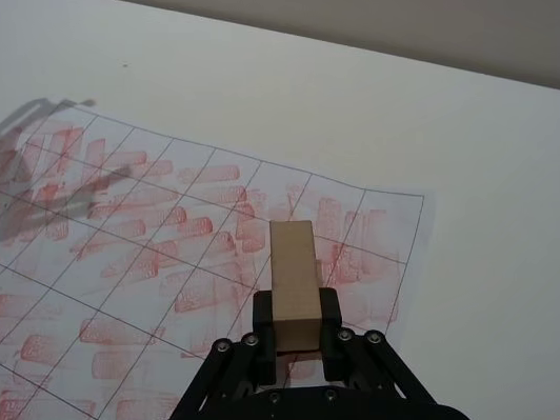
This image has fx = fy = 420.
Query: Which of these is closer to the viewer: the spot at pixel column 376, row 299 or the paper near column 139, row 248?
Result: The spot at pixel column 376, row 299
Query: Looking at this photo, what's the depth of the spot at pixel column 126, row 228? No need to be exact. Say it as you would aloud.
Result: Two hundred thirty-nine millimetres
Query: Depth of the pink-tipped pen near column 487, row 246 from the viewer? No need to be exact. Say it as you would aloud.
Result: Not visible
